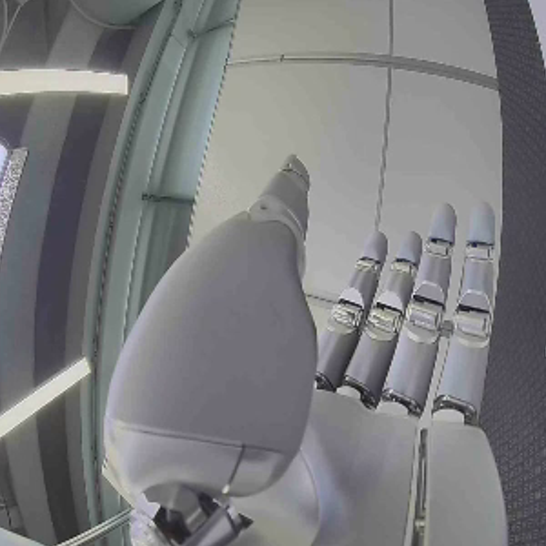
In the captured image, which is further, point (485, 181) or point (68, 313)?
point (68, 313)

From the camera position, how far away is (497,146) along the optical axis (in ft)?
2.104

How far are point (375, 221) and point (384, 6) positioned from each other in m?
0.837

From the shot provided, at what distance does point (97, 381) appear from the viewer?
1.675m

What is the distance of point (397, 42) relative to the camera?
784 millimetres

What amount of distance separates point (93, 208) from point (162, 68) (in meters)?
1.038

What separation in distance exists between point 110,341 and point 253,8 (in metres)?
2.135

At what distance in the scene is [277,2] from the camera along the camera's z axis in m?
1.026

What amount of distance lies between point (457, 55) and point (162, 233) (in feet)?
6.758

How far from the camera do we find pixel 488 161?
2.182ft

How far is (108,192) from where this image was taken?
1504 mm

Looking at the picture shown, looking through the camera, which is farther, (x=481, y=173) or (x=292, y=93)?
(x=292, y=93)

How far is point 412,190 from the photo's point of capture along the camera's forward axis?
31.54 inches

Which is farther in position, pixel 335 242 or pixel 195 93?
pixel 195 93

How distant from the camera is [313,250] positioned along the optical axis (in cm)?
96.6

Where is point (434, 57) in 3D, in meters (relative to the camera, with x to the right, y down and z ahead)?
(0.661, -0.706, 0.722)

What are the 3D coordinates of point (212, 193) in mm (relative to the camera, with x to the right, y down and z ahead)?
(-309, -314, 1194)

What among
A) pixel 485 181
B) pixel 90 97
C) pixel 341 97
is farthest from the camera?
pixel 90 97

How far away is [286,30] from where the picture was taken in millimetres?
1008

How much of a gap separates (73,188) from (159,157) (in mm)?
718

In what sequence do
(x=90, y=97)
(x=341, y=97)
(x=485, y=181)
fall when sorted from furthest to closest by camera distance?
(x=90, y=97), (x=341, y=97), (x=485, y=181)

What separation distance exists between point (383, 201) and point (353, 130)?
26.5 cm

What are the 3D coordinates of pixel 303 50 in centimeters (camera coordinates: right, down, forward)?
(13.2, -84.5, 97.3)
